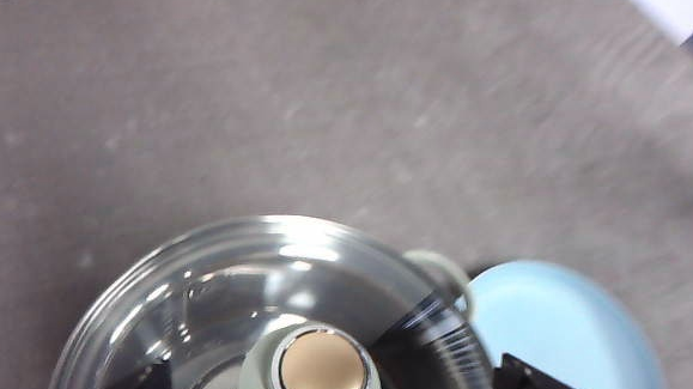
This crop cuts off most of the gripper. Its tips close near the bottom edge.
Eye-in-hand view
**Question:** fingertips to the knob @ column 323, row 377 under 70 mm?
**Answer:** no

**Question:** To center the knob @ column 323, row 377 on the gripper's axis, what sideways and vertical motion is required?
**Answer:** left: 5 mm; down: 63 mm

